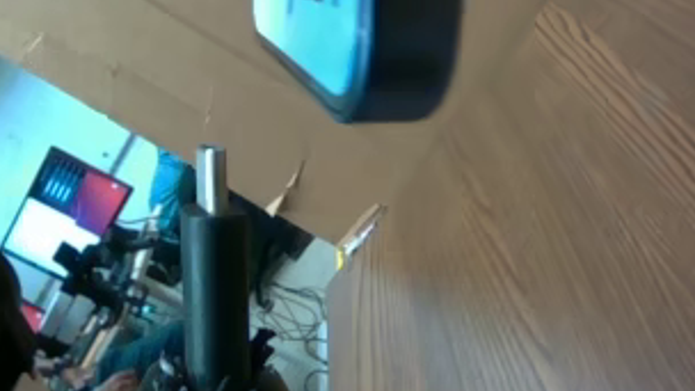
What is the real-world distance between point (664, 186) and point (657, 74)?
10.5 centimetres

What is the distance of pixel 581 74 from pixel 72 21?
0.511m

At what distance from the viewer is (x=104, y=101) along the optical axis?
0.805m

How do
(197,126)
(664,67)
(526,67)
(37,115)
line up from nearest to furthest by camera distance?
(664,67)
(526,67)
(197,126)
(37,115)

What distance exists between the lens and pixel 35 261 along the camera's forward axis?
3380 mm

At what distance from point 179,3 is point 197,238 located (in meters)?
0.725

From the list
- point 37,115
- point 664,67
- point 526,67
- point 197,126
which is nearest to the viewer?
point 664,67

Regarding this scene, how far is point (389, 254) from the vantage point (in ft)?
2.590

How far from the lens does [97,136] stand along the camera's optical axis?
12.105ft

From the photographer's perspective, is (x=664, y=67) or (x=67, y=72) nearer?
(x=664, y=67)

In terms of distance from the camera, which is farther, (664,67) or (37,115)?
(37,115)

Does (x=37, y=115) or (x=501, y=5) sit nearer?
(x=501, y=5)

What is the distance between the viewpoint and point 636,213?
504 mm

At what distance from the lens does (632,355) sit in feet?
1.473

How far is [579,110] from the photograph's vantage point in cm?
61.7

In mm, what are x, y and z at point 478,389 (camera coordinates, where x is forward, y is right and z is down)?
(550, 88, 134)

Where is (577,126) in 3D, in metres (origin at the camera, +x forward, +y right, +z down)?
(0.609, 0.176, -0.055)

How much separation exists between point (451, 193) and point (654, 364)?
32.8cm

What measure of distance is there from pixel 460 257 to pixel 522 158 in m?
0.099

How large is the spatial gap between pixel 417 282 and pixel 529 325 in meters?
0.184

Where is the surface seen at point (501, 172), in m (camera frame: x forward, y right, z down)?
(0.676, 0.131, -0.022)

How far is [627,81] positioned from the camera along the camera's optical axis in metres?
0.584

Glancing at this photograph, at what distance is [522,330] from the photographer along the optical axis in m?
0.542
